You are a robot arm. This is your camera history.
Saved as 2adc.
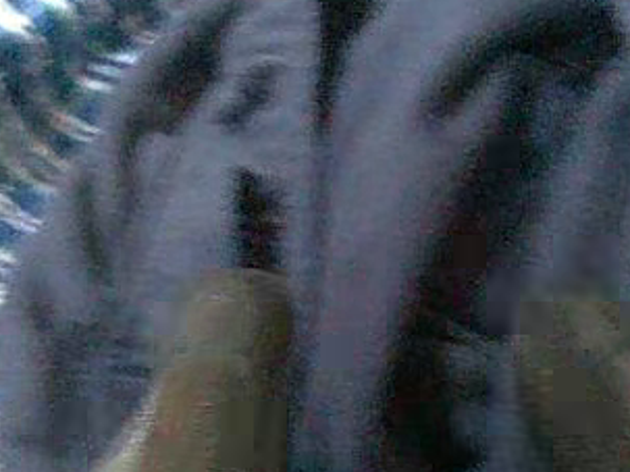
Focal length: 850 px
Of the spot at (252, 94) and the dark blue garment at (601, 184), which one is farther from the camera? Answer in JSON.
{"value": "spot at (252, 94)"}

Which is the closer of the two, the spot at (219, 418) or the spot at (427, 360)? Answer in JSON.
{"value": "spot at (219, 418)"}

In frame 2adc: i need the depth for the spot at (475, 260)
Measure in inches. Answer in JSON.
{"value_in": 5.6}

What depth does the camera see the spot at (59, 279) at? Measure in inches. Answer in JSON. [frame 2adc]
{"value_in": 6.9}

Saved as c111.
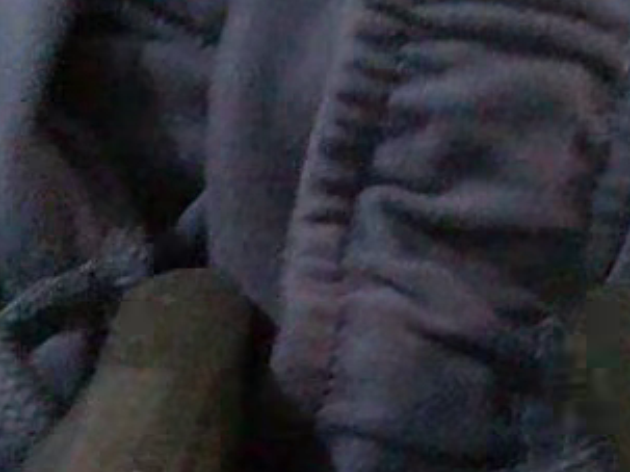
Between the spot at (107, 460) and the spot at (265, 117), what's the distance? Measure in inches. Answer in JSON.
{"value_in": 2.1}

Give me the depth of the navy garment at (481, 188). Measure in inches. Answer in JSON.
{"value_in": 4.0}

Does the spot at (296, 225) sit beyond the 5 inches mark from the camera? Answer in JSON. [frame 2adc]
{"value": true}

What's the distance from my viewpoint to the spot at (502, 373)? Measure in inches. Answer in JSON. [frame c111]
{"value_in": 3.8}

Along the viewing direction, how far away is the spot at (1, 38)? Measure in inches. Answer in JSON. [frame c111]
{"value_in": 4.1}

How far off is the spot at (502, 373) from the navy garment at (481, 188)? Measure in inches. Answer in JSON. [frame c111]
{"value_in": 0.9}

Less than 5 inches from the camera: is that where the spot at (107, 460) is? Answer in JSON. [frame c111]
{"value": true}

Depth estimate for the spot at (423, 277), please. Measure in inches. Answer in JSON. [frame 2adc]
{"value_in": 5.4}

